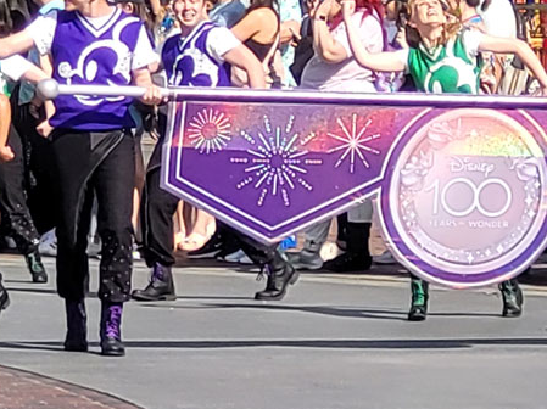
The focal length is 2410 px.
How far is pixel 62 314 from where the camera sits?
1235cm

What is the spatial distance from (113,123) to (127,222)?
44 cm

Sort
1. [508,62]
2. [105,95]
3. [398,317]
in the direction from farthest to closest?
[508,62] → [398,317] → [105,95]

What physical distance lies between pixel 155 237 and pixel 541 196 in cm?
247

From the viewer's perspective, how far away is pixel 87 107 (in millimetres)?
10510

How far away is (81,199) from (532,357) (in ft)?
6.97

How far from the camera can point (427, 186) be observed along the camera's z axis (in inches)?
420

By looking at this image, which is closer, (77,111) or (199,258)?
(77,111)

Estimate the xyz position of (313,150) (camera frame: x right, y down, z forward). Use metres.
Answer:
(0.18, -0.24, 10.72)

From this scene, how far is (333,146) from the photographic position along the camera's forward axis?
10706 millimetres

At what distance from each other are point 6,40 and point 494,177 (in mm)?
2398

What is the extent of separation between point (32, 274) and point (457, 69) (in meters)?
3.30

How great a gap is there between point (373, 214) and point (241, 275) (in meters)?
0.87

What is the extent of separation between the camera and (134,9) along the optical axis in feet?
45.8

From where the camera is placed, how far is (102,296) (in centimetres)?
1070

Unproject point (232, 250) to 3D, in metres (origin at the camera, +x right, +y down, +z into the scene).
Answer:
(-0.26, 0.29, 15.24)

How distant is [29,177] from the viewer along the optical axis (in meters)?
13.9

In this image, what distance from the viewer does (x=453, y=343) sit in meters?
11.2

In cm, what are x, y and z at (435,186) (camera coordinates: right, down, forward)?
(72, -8, 1066)

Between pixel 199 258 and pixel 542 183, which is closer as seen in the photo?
pixel 542 183

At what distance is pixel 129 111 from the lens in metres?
10.7

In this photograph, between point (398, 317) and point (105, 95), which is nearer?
point (105, 95)

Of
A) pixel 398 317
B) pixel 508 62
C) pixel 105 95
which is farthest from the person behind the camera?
pixel 508 62
